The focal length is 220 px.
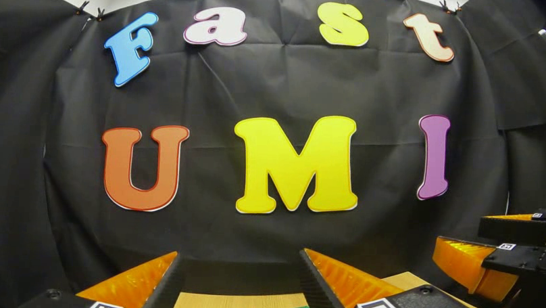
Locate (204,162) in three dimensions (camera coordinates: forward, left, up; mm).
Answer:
(507, 167, -25)

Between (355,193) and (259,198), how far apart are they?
0.829 feet

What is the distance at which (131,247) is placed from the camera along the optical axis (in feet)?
1.511

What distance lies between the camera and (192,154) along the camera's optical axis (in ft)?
1.652

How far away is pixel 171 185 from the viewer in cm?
49.4

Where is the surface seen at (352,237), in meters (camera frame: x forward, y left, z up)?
(0.536, -0.228, -0.259)

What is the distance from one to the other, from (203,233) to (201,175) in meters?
0.171

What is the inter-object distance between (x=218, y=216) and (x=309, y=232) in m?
0.235

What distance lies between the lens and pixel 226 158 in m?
0.515

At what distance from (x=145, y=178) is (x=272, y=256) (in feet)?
1.338

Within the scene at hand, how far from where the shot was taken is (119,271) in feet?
1.478

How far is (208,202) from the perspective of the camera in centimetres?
50.2

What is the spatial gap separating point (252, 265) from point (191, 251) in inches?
6.51

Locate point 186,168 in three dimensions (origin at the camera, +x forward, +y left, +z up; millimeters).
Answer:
(499, 212, -42)

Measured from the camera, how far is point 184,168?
1.636ft

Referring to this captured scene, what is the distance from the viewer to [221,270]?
1.603 ft

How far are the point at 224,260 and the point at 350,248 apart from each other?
0.349 metres

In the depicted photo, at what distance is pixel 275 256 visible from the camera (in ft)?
1.663
